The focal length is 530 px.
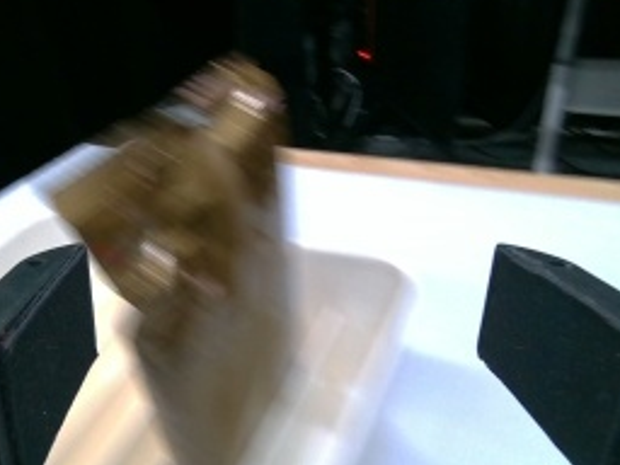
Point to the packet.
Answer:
(202,291)

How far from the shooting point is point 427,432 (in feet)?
0.881

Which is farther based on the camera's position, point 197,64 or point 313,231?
point 197,64

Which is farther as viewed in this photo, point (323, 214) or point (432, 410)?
point (323, 214)

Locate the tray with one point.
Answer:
(345, 328)

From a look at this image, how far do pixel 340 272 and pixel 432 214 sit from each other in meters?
0.209

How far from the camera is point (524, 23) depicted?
1834 mm

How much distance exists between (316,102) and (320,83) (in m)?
0.132

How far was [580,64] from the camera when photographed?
1.559 metres

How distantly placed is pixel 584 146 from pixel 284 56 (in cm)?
110.7

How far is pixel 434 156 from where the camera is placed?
6.189ft

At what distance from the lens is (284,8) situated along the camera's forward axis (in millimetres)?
1505

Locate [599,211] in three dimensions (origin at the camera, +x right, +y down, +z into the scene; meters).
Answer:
(0.214, -0.015, 0.425)

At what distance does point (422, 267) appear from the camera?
1.256 ft

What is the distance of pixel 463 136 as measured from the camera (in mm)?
2066

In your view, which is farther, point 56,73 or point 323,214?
point 56,73

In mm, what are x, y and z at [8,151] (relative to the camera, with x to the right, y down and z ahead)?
(-712, -194, 1171)

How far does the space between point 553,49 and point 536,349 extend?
6.476ft

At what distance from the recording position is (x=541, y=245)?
395 mm
